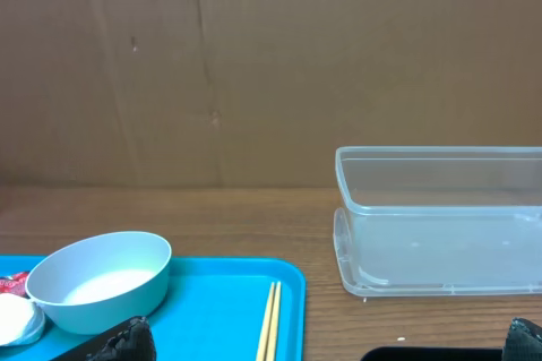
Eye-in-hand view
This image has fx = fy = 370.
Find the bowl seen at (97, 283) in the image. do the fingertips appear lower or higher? lower
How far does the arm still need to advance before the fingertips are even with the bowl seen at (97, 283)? 242 mm
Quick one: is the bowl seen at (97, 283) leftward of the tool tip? yep
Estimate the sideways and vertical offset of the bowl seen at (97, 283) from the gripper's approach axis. left 245 mm and down 168 mm
